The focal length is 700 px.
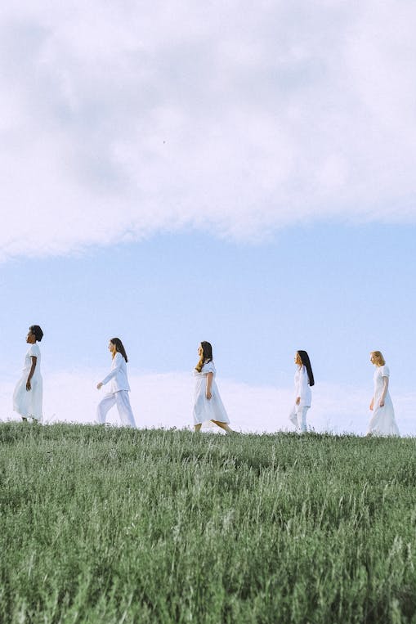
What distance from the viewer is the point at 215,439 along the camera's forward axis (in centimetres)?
1147

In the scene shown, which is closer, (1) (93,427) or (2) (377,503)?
(2) (377,503)

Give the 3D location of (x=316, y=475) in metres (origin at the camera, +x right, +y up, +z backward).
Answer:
(1.09, -1.65, -7.20)

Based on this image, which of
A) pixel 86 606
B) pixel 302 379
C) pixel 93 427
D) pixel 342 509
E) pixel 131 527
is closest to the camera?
pixel 86 606

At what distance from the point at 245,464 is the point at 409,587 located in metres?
4.22

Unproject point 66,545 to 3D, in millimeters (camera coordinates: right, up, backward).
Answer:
(-929, -1530, -4666)

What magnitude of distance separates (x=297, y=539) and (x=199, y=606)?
0.95m

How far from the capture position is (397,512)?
548 cm

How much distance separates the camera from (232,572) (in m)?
3.85

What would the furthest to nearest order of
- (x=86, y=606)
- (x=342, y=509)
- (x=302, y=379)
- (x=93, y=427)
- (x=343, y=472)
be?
(x=302, y=379)
(x=93, y=427)
(x=343, y=472)
(x=342, y=509)
(x=86, y=606)

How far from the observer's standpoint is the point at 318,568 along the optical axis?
13.2 feet

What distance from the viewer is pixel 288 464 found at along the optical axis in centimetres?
858

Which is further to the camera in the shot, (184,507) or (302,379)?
(302,379)

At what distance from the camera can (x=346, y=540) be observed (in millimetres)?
4704

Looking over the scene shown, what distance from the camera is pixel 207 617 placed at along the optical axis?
3339 mm

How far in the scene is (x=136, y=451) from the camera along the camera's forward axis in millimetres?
9558

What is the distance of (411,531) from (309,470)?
3102 mm

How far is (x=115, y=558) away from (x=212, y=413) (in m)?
12.0

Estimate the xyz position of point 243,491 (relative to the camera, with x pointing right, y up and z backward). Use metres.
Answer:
(0.31, -1.59, -6.32)

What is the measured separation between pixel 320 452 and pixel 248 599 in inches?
242

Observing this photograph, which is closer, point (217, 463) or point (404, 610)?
point (404, 610)

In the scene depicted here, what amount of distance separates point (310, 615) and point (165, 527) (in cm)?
152

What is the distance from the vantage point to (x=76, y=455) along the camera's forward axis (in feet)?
30.6
